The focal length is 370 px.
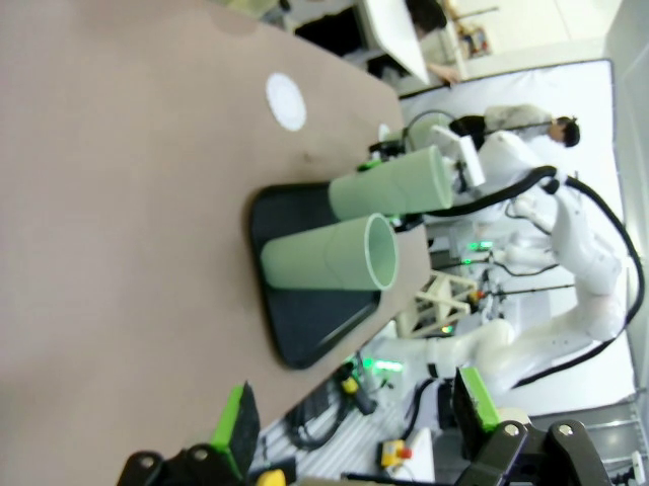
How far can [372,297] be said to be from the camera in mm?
738

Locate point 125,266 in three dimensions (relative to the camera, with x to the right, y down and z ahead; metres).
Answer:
(-0.190, 0.017, 0.315)

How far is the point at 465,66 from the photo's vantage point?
300.7 centimetres

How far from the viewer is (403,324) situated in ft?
7.356

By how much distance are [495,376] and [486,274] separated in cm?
179.0

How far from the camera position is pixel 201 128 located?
1.349 feet

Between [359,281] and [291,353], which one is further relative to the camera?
[291,353]

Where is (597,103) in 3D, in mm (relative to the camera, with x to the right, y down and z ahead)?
(2222, -1192, 2276)

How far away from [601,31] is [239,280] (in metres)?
5.118

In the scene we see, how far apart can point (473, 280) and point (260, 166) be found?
1.968 meters

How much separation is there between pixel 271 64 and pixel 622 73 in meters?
4.142

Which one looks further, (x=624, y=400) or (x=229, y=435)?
(x=624, y=400)

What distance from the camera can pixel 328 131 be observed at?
0.669 metres

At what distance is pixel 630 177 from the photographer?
118.13 inches

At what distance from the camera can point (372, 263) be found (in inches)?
18.18

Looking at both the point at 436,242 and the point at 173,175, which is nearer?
the point at 173,175

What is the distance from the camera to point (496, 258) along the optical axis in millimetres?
2170
